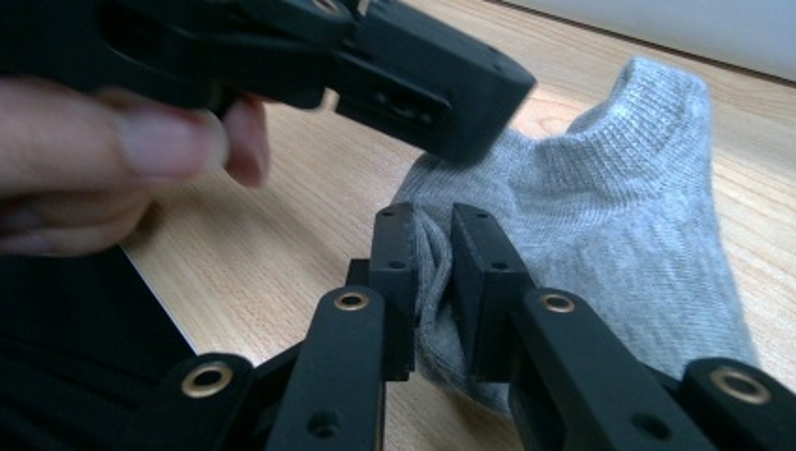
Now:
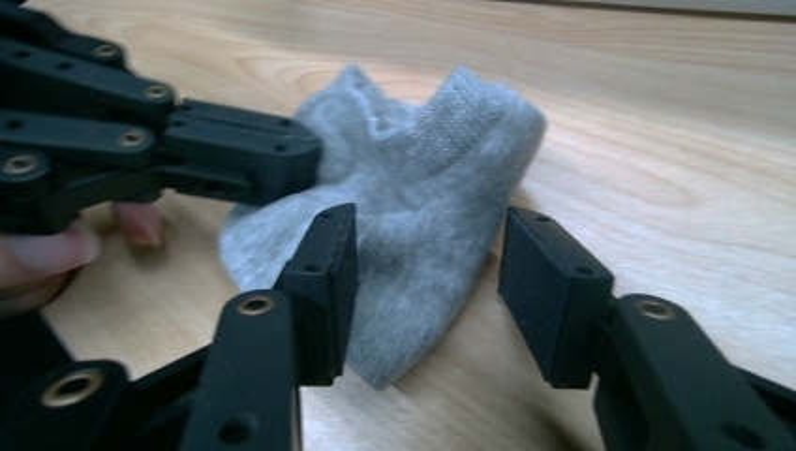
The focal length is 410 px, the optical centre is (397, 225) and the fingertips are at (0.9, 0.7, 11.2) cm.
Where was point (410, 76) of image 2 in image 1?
[566, 100]
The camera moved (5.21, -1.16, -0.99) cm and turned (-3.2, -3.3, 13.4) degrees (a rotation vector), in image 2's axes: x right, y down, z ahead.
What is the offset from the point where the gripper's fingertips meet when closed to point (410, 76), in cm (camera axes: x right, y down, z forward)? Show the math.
Match in image 1: (566, 100)
Lens distortion: small
With the camera's turn undone = (566, 100) rotated by (3.2, 3.3, -13.4) degrees = (560, 31)
Parallax in x = 560 - 410 = 150 px
Pixels from centre = 560 - 397 = 163 px
Depth = (focal length * move right - pixels from centre * move ahead) / parallax = (410 * 5.21 - 163 * (-0.99)) / 150 = (2136.1 - (-161.37)) / 150 = 2297.47 / 150 = 15.3 cm
Right of the camera = (x - centre x) * depth / focal length = (410 - 397) * 15.3 / 410 = 0.5 cm
Down from the camera = (y - centre y) * depth / focal length = (76 - 225) * 15.3 / 410 = -5.6 cm
Offset = (right, down, depth) - fingertips = (0.5, -5.6, 15.3) - (0.9, 0.7, 11.2) = (-0.4, -6.3, 4.1) cm
Between the fingers? no
